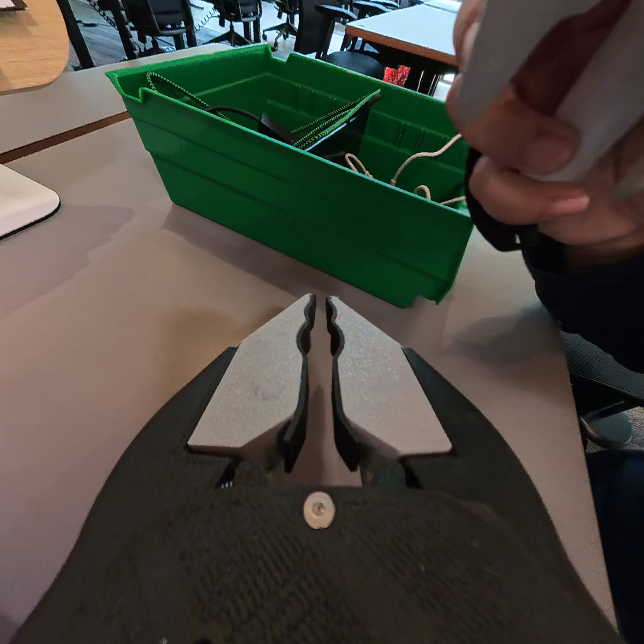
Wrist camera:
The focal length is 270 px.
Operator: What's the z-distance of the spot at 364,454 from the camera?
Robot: about 7.0 centimetres
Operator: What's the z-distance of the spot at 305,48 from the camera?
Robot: about 175.5 centimetres
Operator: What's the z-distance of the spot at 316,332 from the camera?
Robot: about 21.7 centimetres
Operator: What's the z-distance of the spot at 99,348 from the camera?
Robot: about 18.4 centimetres
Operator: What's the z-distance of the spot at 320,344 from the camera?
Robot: about 21.1 centimetres
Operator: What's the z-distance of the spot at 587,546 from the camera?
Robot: about 15.8 centimetres
